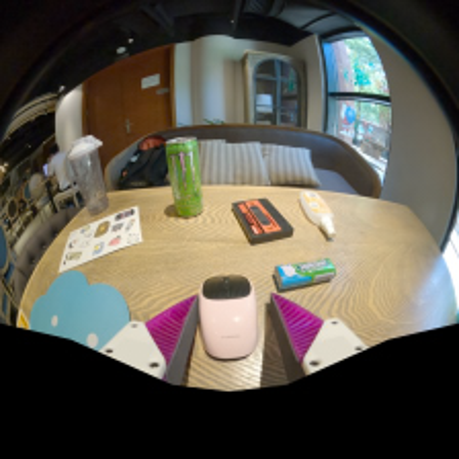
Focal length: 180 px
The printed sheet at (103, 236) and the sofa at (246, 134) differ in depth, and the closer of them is the printed sheet.
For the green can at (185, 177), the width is five centimetres.
